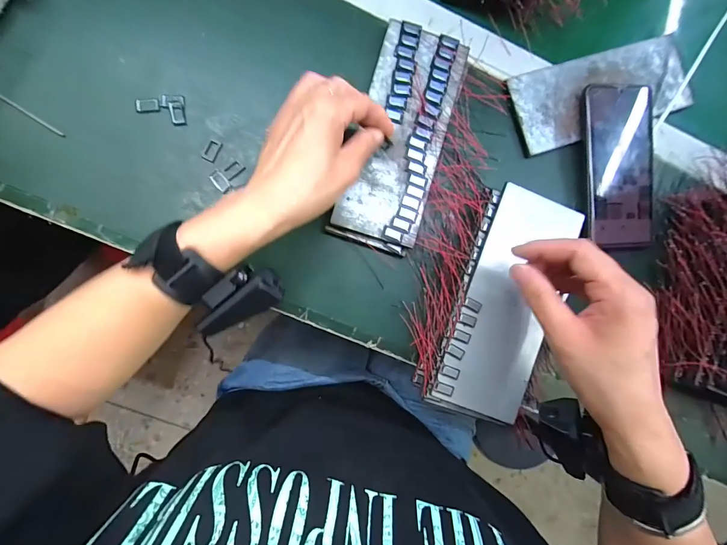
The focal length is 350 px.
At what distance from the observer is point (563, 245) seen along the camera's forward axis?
24.3 cm

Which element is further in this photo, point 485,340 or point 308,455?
point 485,340

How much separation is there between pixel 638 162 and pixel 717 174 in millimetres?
73

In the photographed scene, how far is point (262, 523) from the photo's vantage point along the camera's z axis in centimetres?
20.0

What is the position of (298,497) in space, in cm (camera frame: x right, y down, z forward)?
(-4.1, 14.1, 22.0)

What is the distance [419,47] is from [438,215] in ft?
0.521

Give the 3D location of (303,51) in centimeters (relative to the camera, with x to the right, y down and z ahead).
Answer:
(-6.0, -22.3, 35.4)

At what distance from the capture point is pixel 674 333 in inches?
13.53

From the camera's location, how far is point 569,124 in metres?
0.364

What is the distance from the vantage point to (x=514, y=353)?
0.316 metres

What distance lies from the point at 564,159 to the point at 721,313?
0.194m

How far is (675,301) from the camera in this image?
0.346 metres

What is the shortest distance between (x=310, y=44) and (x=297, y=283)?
9.48 inches

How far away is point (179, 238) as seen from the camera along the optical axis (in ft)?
0.751

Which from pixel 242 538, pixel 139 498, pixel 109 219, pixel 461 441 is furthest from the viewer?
pixel 461 441

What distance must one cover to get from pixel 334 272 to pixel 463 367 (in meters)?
0.144

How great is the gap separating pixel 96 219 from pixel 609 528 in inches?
19.80

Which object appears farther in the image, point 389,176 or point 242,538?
point 389,176

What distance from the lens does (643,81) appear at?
37.2 cm

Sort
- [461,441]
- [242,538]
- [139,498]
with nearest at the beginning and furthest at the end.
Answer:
1. [242,538]
2. [139,498]
3. [461,441]

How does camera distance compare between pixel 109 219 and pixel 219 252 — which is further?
pixel 109 219

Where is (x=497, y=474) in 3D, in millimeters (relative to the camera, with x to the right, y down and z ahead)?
(426, 642, 1117)

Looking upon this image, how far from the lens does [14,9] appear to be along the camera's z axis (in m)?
0.305
